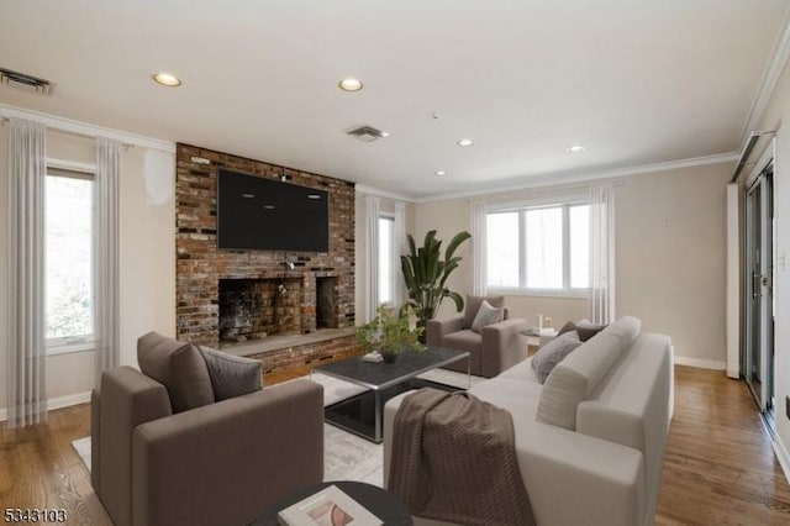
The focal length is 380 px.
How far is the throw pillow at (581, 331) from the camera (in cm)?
270.7
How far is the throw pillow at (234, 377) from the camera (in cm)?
194.7
